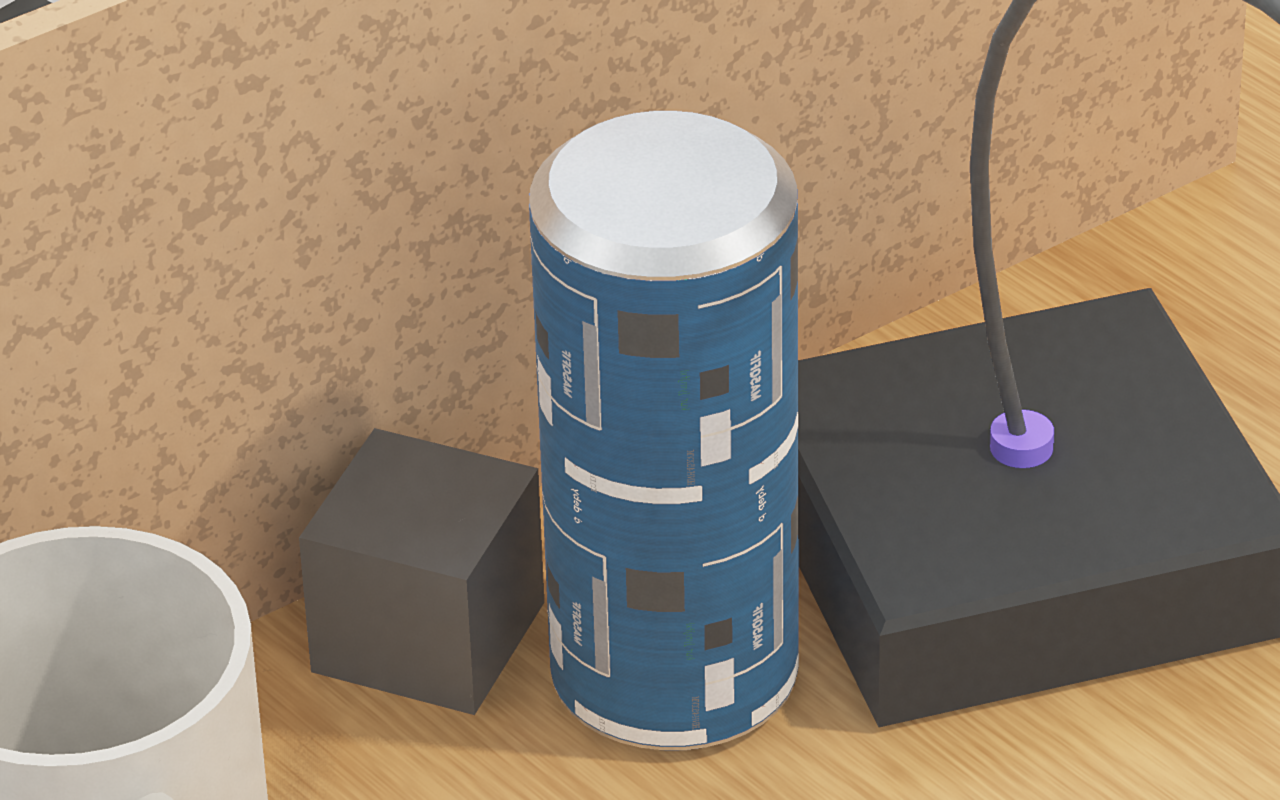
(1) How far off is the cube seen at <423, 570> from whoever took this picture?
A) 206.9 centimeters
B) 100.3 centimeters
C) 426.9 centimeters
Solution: B
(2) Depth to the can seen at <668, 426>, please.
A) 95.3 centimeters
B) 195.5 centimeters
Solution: A
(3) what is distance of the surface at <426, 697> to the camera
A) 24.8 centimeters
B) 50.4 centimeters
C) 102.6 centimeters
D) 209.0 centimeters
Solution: C
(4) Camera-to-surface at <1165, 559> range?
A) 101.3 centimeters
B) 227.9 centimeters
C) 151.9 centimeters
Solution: A
